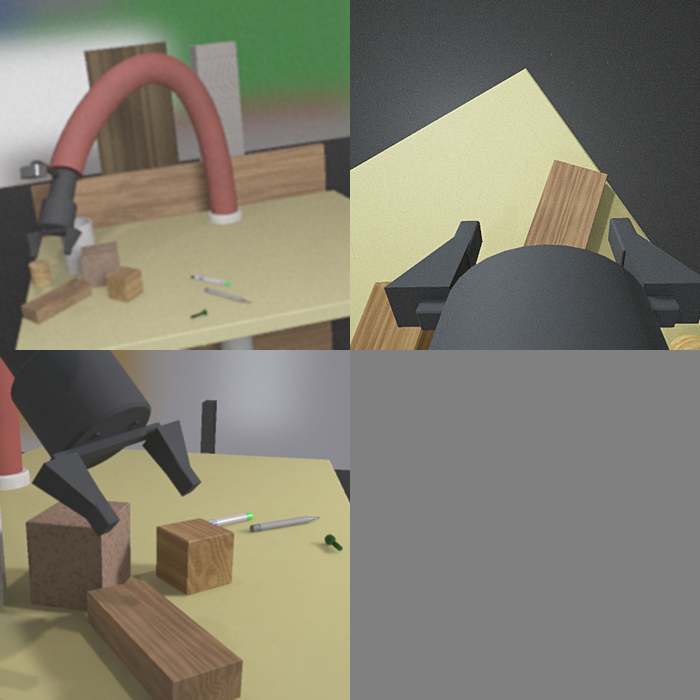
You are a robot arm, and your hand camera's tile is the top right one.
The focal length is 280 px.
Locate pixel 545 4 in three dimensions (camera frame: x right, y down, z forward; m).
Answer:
(0.103, -0.838, 1.366)

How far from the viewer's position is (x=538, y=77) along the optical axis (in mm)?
1240

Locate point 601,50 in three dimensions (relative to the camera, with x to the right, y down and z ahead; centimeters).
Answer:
(34.0, -55.7, 122.4)

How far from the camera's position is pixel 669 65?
1138mm

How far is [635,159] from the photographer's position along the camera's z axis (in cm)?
104.2

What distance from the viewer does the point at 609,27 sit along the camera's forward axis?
125.4 cm

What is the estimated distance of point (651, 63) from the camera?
115.7cm

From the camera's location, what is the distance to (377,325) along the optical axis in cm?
20.4

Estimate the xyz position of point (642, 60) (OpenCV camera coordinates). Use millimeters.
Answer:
(504, -489, 1168)

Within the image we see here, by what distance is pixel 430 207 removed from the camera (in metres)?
0.280

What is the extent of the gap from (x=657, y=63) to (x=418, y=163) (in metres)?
1.180

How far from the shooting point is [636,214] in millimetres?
980

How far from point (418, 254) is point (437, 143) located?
11.4 cm

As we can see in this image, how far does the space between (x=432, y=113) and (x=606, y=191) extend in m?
1.183

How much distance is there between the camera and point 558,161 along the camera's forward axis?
241 mm
